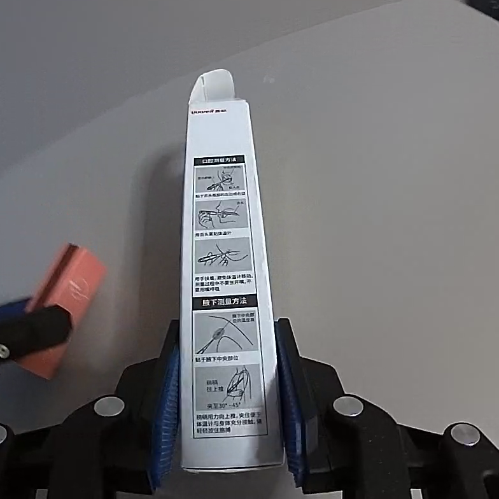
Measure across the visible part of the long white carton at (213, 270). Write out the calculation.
Actual size ≈ 2.6 cm
Endpoints: (182, 272), (267, 268)
Apparent size = √((267 − 182)² + (272 − 268)²) = 85 px
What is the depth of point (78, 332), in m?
0.188
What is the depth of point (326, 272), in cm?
16.6
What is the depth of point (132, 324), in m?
0.181
